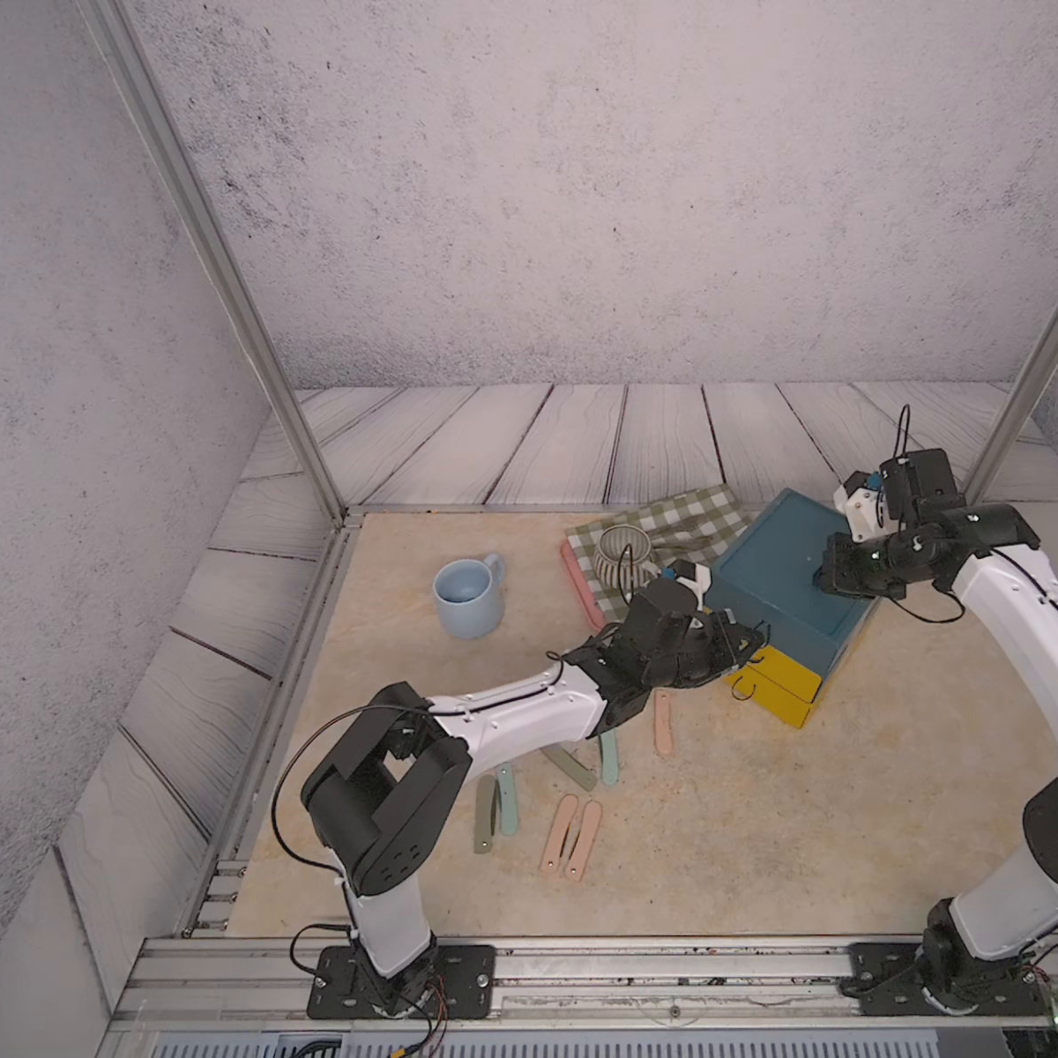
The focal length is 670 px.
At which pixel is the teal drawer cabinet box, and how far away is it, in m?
(778, 560), 0.868 m
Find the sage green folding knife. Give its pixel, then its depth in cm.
(488, 787), 89.2 cm
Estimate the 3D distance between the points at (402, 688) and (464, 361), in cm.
68.1
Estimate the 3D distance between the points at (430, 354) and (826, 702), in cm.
80.0
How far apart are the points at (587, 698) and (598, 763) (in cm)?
34.1
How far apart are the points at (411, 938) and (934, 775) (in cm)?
68.7
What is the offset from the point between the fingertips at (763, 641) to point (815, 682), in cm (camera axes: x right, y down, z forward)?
7.0, 5.5, 1.8
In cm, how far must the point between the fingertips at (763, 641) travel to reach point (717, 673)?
10.3
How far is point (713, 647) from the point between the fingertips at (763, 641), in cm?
10.5
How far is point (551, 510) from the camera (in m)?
1.248
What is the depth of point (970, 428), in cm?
114.6
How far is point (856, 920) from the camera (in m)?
0.795
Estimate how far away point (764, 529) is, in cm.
90.6
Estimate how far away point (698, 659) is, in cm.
73.8
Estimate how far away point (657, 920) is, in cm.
79.3
